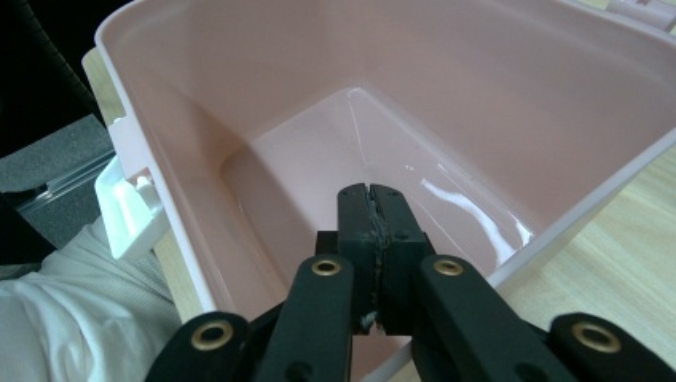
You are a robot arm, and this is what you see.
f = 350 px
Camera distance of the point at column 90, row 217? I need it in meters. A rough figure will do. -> It's about 1.12m away.
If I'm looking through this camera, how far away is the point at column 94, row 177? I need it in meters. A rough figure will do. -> 1.21m from the camera.
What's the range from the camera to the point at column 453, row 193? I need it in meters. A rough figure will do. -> Estimated at 0.23m.
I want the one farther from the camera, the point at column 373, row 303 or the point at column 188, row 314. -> It would be the point at column 188, row 314.
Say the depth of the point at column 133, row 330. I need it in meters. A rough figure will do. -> That's 0.26m.
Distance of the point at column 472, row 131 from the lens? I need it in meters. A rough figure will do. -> The camera is 0.22m from the point at column 472, row 131.
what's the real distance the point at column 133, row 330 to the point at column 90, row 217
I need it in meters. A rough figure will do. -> I get 1.08m.
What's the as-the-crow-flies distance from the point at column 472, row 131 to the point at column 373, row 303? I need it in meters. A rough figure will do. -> Roughly 0.17m in a straight line.
